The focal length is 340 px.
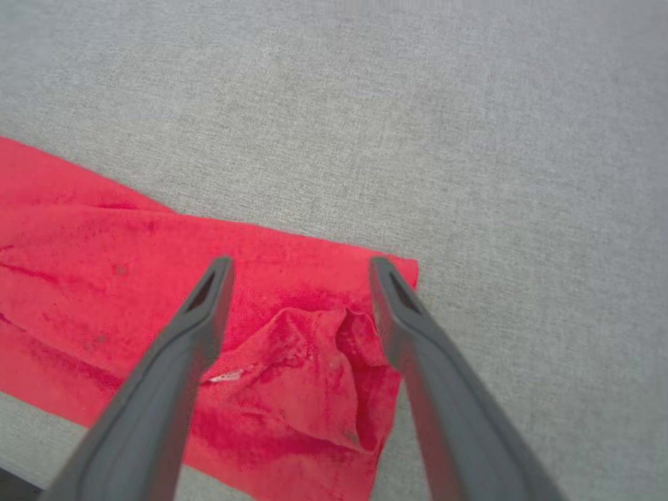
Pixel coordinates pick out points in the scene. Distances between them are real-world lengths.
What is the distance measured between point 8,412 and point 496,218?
322 millimetres

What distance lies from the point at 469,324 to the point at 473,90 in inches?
6.56

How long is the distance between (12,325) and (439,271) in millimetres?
252

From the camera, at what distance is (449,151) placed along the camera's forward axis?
0.230 meters

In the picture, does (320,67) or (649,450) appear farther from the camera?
(320,67)

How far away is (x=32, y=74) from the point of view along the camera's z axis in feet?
0.787

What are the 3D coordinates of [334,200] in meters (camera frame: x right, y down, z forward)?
(0.000, -0.031, 0.212)

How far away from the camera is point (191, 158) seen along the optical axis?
0.217 m

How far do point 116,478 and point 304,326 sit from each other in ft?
0.407

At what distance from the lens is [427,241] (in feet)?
0.679

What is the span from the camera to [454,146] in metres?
0.231

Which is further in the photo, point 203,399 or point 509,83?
point 509,83

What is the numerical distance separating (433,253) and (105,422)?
0.593ft

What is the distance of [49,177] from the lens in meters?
0.201

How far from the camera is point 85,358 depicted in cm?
17.3

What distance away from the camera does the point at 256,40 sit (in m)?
0.259

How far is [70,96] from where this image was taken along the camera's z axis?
232mm

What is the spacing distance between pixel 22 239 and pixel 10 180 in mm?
49

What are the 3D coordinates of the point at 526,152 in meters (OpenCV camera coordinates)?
(0.125, -0.064, 0.234)

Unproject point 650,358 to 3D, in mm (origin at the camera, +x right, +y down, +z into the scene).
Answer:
(171, 59, 196)
